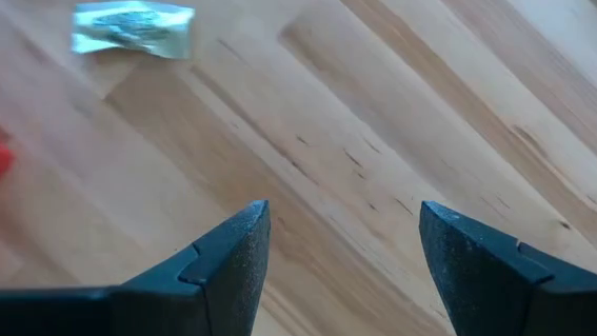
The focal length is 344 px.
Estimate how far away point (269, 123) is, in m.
0.20
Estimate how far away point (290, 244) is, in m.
0.20
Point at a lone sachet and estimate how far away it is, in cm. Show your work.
Position in the image: (134, 28)
Edge pixels: (73, 25), (190, 31)
Size in the image = sqrt((190 - 73)^2 + (31 - 25)^2) = 117 px
Real size ≈ 6.1 cm
Distance = focal length * real size / size in the image = 344 * 6.1 / 117 = 17.9 cm
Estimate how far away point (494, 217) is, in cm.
20.8
